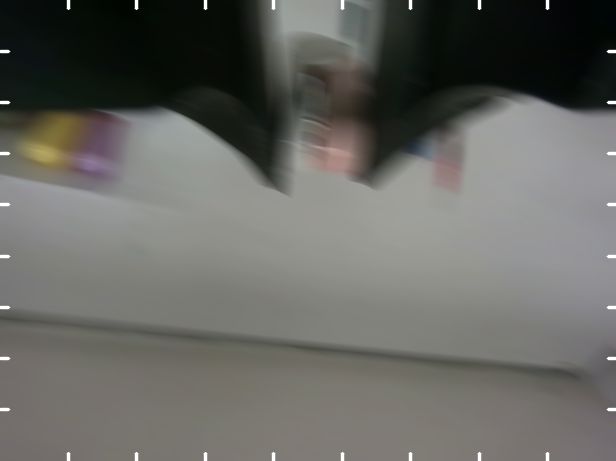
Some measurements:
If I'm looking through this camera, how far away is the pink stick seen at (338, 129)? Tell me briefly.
Roughly 11.9 cm.

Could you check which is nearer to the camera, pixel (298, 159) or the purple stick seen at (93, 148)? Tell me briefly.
Pixel (298, 159) is nearer the lens.

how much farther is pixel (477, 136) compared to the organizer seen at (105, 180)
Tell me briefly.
Around 16.4 cm deeper.

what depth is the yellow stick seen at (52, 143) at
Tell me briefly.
It's roughly 23.7 cm from the lens.

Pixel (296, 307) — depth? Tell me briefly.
Maybe 50.7 cm.

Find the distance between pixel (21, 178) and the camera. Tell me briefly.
Maybe 22.7 cm.

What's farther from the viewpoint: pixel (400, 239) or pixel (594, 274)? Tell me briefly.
Pixel (594, 274) is farther.

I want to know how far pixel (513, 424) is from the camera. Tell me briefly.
Depth: 59.2 cm.

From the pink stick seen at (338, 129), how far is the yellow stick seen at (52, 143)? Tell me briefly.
Close to 20.9 cm.

